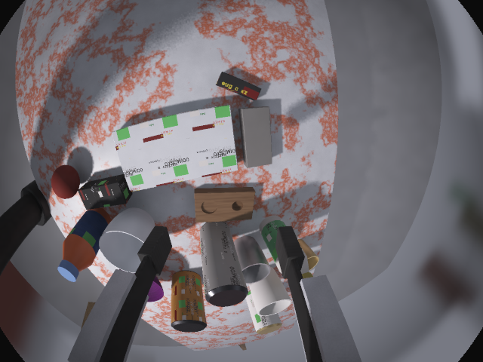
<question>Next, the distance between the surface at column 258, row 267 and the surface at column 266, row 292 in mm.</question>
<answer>69 mm</answer>
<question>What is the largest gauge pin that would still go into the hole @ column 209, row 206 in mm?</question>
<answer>24 mm</answer>
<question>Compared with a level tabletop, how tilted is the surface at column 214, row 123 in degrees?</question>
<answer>0 deg</answer>
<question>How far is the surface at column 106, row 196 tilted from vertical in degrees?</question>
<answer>90 deg</answer>
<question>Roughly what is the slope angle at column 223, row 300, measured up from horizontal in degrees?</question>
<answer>0 deg</answer>
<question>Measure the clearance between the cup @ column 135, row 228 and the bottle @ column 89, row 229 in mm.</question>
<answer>10 mm</answer>
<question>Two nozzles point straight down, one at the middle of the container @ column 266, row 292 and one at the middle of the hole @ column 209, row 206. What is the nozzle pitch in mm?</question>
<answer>248 mm</answer>
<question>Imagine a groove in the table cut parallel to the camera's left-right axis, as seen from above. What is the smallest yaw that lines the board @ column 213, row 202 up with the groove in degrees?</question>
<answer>5 deg</answer>
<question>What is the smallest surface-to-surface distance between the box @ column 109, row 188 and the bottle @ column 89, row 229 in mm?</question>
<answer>11 mm</answer>
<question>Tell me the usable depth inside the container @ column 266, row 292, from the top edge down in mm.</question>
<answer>94 mm</answer>
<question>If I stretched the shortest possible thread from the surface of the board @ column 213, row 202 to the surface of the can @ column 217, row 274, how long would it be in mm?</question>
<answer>5 mm</answer>
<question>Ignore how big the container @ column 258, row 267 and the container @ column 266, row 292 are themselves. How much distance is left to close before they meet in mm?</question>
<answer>60 mm</answer>
